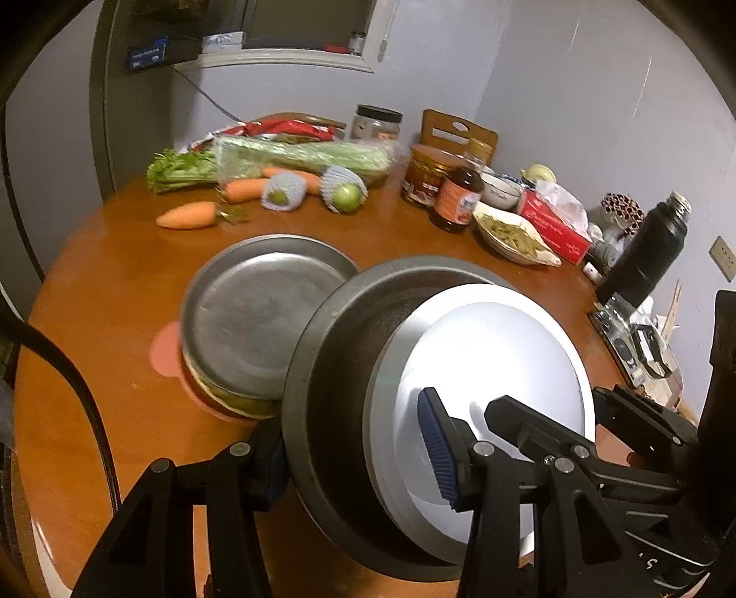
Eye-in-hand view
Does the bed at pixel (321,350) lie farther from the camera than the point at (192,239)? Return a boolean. not found
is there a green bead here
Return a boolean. false
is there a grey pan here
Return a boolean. true
